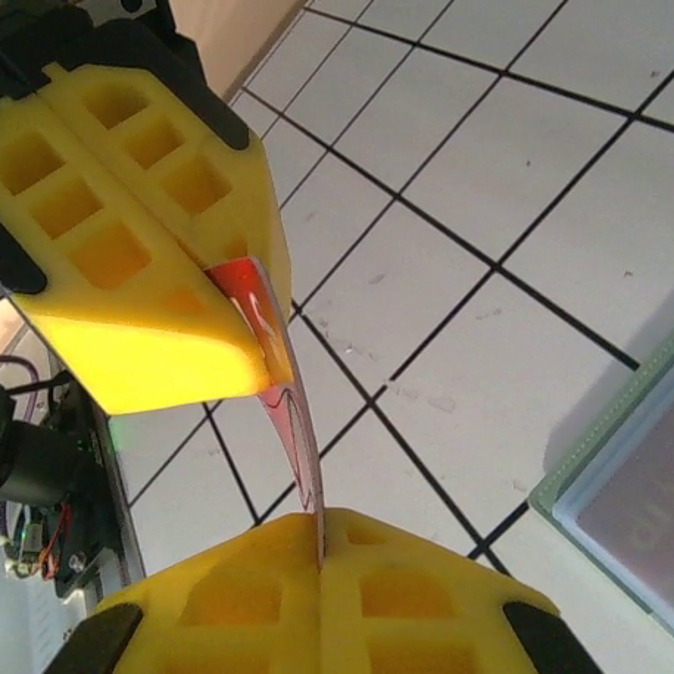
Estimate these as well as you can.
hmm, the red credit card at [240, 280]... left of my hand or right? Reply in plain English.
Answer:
From what I can see, left.
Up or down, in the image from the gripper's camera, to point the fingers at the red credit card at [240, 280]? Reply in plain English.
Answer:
It has to go up to point at the red credit card at [240, 280].
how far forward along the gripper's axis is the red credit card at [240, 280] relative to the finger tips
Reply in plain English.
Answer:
Still 16 millimeters.
